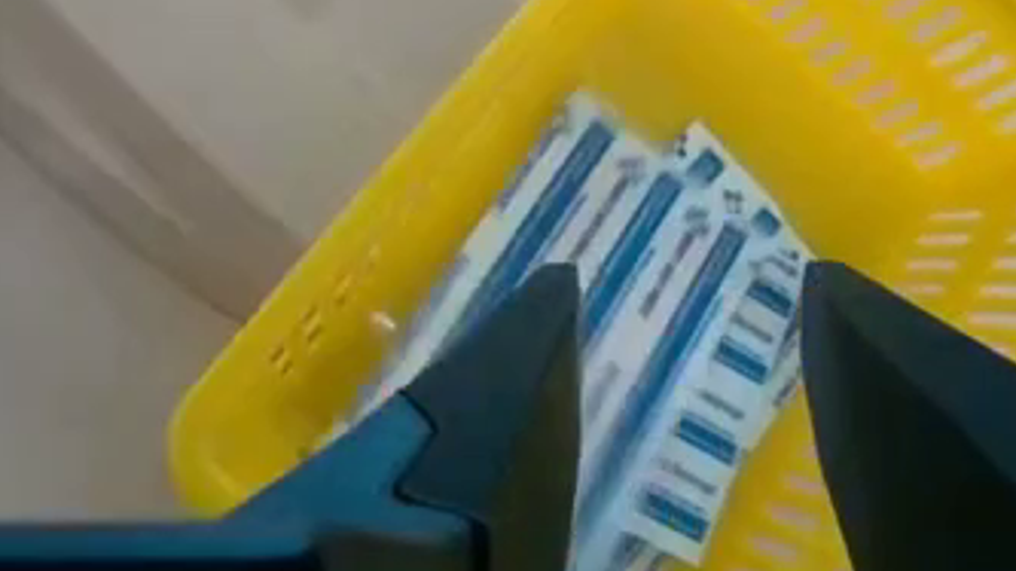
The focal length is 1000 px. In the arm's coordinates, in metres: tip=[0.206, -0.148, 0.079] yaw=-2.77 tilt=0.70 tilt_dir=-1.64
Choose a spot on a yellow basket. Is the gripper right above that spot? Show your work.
Yellow basket: pixel (990, 126)
Where the gripper would land: (515, 354)
Gap right in the image ≈ 0.096 m
Gap up in the image ≈ 0.048 m
Image right, in the arm's axes = (cos(yaw), sin(yaw)) = (cos(-2.77), sin(-2.77)) = (-0.932, -0.363)
Image up, in the arm's axes = (-sin(yaw), cos(yaw)) = (0.363, -0.932)
Move = gap right · image right + gap up · image up = 0.096 · (-0.932, -0.363) + 0.048 · (0.363, -0.932) = (-0.072, -0.080) m
New position = tip + move = (0.206, -0.148) + (-0.072, -0.080) = (0.134, -0.228) m
Distance to move = √((-0.072)² + (-0.080)²) = 0.108 m
Lined up (within 0.02 m)? 0.108 ≥ 0.02, so no
